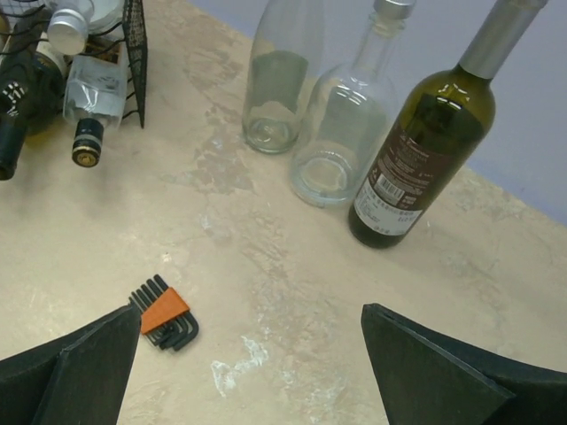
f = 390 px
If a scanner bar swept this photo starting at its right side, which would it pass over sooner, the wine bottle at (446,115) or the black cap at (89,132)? the wine bottle
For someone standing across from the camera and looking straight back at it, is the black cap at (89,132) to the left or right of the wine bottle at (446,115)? right
